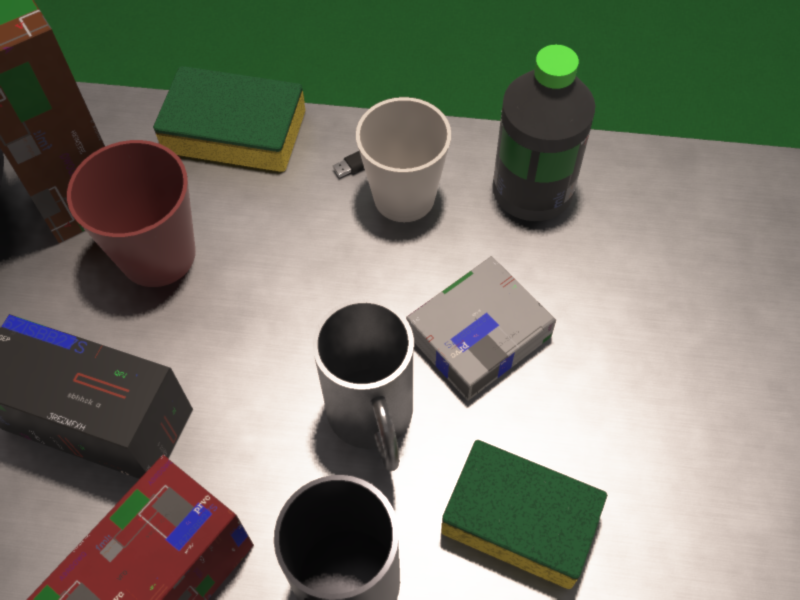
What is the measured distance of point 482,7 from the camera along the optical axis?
216.8cm

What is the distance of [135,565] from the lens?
1.843ft

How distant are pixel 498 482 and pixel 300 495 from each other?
14.9 centimetres

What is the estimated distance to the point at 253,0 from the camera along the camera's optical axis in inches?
86.18

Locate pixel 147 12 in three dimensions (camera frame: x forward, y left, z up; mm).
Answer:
(2174, 596, 679)

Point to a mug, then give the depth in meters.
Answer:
[361,358], 0.686 meters

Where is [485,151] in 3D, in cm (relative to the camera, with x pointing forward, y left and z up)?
(81.1, -7.5, 13.1)

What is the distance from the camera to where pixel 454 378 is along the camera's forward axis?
2.257 feet

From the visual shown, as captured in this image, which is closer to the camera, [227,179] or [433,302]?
[433,302]

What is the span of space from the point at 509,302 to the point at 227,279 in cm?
23.0

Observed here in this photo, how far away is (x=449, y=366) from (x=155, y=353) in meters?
0.230

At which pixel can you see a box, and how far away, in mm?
(480,327), 692 mm

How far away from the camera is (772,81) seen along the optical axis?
6.705ft

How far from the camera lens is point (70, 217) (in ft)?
2.467

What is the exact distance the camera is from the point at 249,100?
798 millimetres

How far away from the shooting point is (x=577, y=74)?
6.762 ft

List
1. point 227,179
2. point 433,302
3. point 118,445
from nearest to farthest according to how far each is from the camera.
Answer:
point 118,445 < point 433,302 < point 227,179

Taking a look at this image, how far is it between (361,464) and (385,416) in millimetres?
96

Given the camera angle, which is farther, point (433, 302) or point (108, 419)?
point (433, 302)
